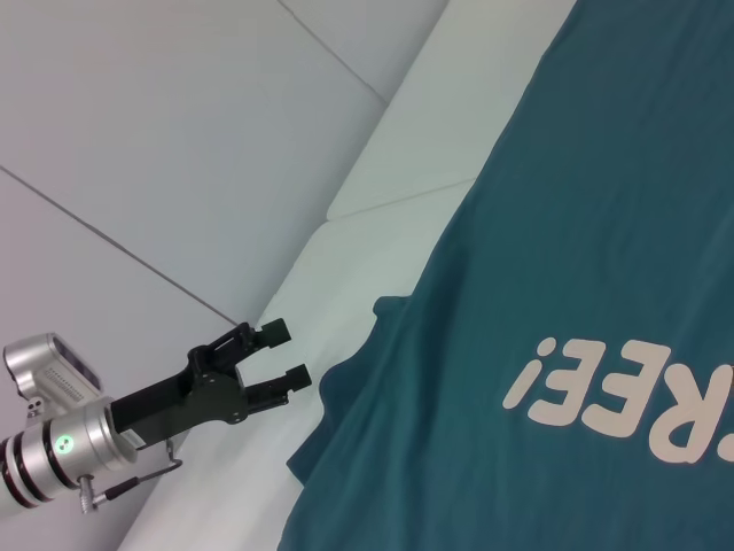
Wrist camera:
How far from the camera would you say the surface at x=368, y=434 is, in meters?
0.504 m

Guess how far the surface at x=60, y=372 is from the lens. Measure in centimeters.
56.8 cm

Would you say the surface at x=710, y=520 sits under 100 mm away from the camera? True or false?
false

